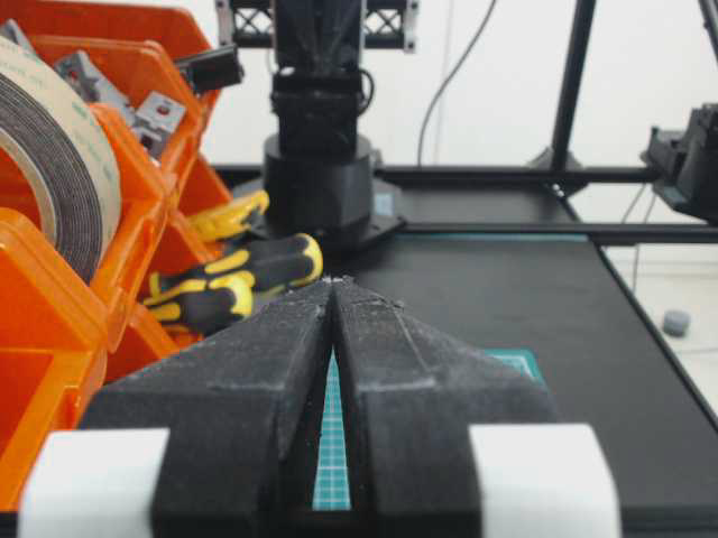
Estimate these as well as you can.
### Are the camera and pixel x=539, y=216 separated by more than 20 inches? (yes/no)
Yes.

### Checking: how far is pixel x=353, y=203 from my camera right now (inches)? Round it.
31

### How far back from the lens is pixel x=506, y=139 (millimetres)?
2034

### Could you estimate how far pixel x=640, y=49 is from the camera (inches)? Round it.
74

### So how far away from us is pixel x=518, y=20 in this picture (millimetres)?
1877

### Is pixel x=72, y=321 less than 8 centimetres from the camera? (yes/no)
No.

